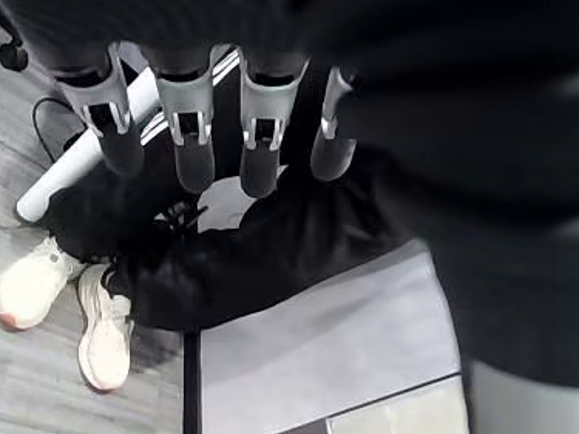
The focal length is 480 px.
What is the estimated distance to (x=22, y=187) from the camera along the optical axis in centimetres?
86.1

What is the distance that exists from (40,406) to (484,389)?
0.81 m

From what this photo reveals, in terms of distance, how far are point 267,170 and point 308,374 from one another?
2.305 ft

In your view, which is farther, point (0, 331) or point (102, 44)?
point (0, 331)

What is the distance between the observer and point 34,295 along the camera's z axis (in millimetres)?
750

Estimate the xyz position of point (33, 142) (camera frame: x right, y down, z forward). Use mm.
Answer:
(-515, -149, 929)

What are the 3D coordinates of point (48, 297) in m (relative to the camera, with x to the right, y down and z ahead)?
(-0.415, 0.138, 0.780)

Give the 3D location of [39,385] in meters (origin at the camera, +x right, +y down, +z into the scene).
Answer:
(-0.406, 0.273, 0.724)

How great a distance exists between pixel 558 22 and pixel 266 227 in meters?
0.65

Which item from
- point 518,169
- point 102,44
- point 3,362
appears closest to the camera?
point 518,169

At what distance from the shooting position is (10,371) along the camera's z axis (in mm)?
695

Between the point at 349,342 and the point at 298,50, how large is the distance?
763mm

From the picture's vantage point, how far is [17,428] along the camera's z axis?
66.5 cm

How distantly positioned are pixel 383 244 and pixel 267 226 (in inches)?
6.42

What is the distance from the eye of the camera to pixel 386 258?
83.7 cm

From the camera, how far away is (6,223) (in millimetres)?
802

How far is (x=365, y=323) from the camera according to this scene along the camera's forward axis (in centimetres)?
79.2

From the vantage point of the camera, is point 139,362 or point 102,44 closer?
point 102,44

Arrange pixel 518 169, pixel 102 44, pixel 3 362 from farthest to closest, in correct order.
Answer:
pixel 3 362
pixel 102 44
pixel 518 169

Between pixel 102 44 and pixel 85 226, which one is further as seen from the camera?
pixel 85 226

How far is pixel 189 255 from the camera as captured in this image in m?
0.76

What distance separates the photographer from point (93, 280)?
0.86 meters

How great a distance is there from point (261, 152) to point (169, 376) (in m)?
0.92
